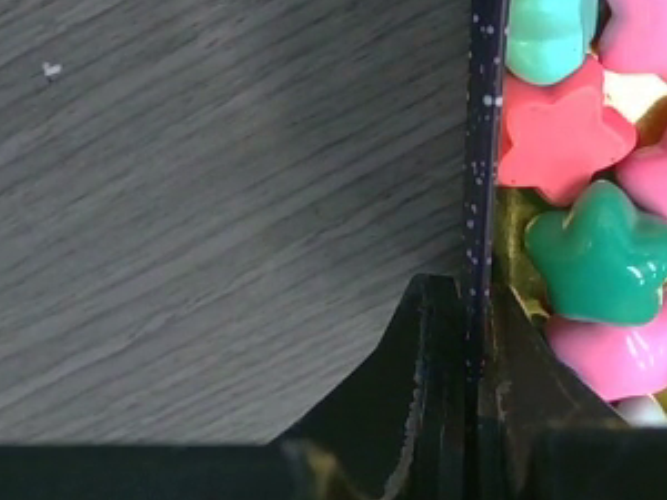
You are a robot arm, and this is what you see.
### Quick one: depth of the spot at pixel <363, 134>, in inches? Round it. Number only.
6

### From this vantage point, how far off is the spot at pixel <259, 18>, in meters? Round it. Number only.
0.15

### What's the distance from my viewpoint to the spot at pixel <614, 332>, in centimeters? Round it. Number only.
13

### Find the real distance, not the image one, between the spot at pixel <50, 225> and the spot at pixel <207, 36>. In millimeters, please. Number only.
45

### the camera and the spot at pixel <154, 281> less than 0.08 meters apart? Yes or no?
no

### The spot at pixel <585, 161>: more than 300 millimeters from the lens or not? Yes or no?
no

